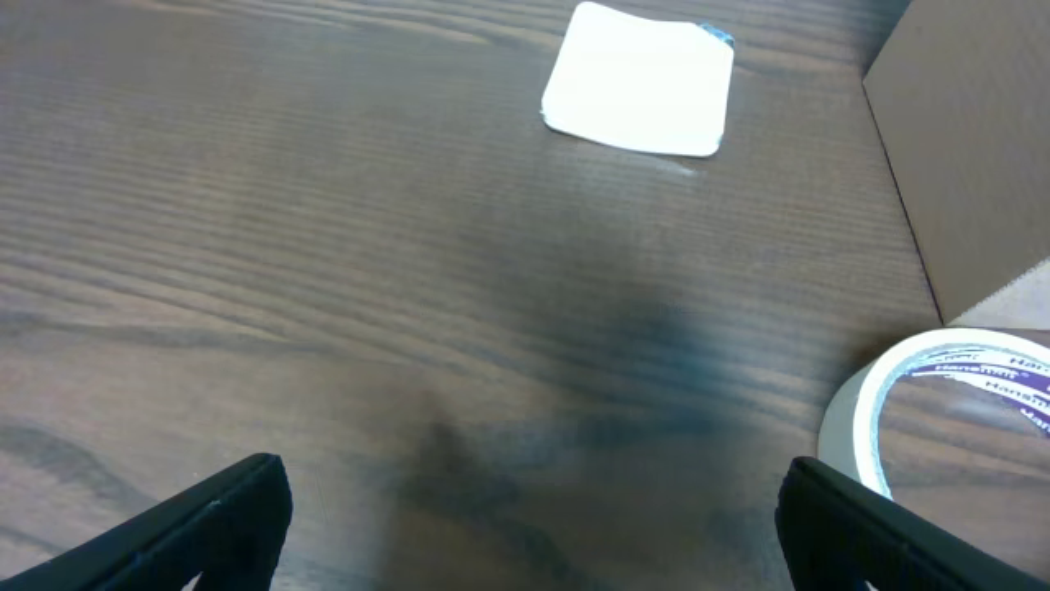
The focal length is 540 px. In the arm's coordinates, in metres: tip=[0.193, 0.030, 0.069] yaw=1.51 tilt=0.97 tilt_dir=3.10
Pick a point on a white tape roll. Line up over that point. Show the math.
White tape roll: at (981, 358)
Spot straight below the gripper: (528, 534)
Gap right in the picture ~ 0.146 m
Gap up in the picture ~ 0.051 m
Picture right, in the arm's axes = (cos(yaw), sin(yaw)) = (cos(1.51), sin(1.51)) = (0.061, 0.998)
Picture up, in the arm's axes = (-sin(yaw), cos(yaw)) = (-0.998, 0.061)
Move = gap right * picture right + gap up * picture up = 0.146 * (0.061, 0.998) + 0.051 * (-0.998, 0.061) = (-0.042, 0.149) m
New position = tip + move = (0.193, 0.030) + (-0.042, 0.149) = (0.151, 0.179) m
Length of the move = sqrt((-0.042)**2 + 0.149**2) = 0.155 m
Already lined up (within 0.02 m)? 0.155 >= 0.02, so no
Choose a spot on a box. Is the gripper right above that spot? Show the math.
Box: at (957, 82)
Spot straight below the gripper: (528, 534)
Gap right in the picture ~ 0.155 m
Gap up in the picture ~ 0.148 m
Picture right, in the arm's axes = (cos(yaw), sin(yaw)) = (cos(1.51), sin(1.51)) = (0.061, 0.998)
Picture up, in the arm's axes = (-sin(yaw), cos(yaw)) = (-0.998, 0.061)
Move = gap right * picture right + gap up * picture up = 0.155 * (0.061, 0.998) + 0.148 * (-0.998, 0.061) = (-0.138, 0.164) m
New position = tip + move = (0.193, 0.030) + (-0.138, 0.164) = (0.055, 0.194) m
Length of the move = sqrt((-0.138)**2 + 0.164**2) = 0.214 m
Lined up (within 0.02 m)? 0.214 >= 0.02, so no
